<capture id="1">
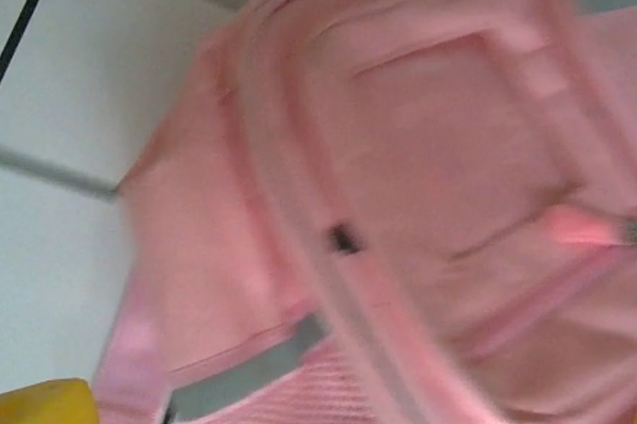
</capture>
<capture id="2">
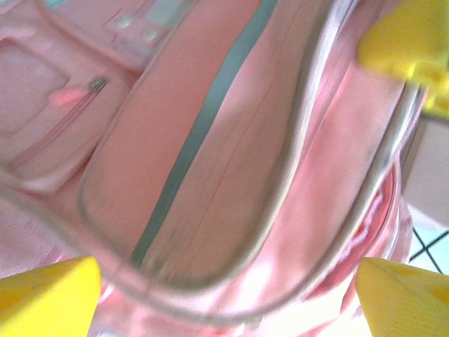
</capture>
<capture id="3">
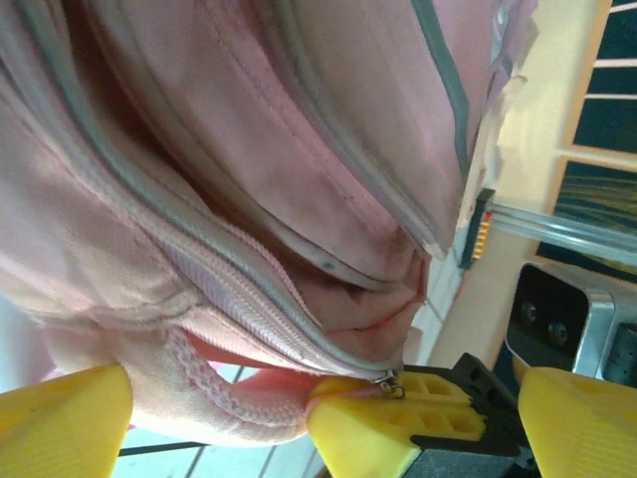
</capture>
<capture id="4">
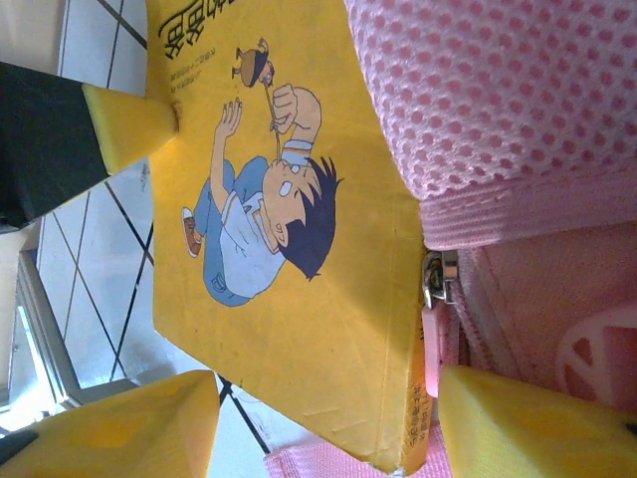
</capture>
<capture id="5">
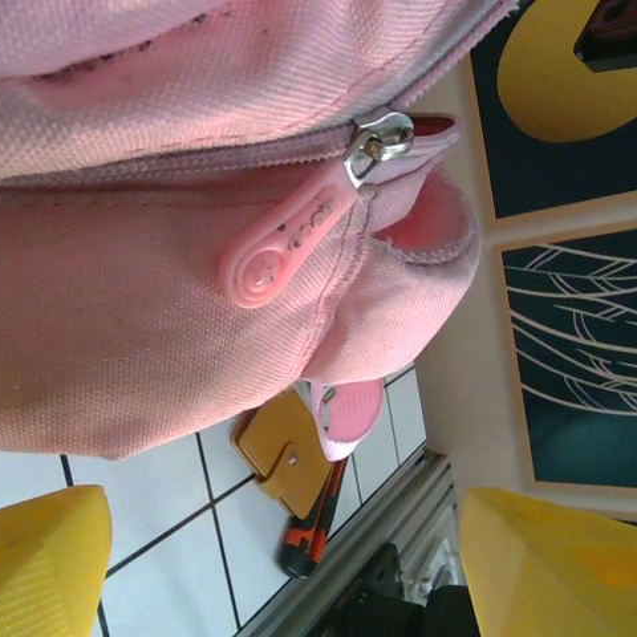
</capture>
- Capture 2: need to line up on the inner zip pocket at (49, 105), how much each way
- It needs 15.3 centimeters left and 1.6 centimeters up.
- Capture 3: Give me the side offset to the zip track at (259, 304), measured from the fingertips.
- Approximately 1.5 centimeters left.
